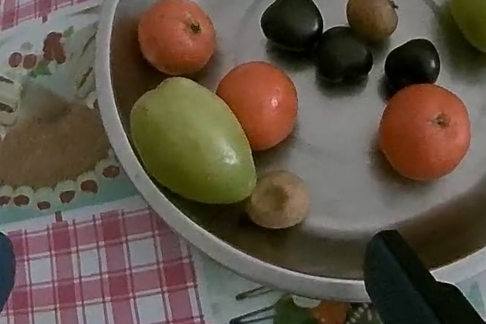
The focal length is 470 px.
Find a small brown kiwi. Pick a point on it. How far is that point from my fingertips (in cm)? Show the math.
Where the fingertips would meet: at (190, 235), depth: about 12.9 cm
Small brown kiwi: at (278, 203), depth: about 17.3 cm
Forward = object depth - fingertip depth = 17.3 - 12.9 = 4.4 cm
Right of the fingertips: about 3.4 cm
Down from the fingertips: about 0.0 cm
Distance = sqrt(forward^2 + right^2 + down^2) = sqrt(4.4^2 + 3.4^2 + 0.0^2) = 5.6 cm
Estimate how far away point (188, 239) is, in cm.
16.4
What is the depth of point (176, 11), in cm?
20.8
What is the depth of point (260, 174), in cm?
20.0
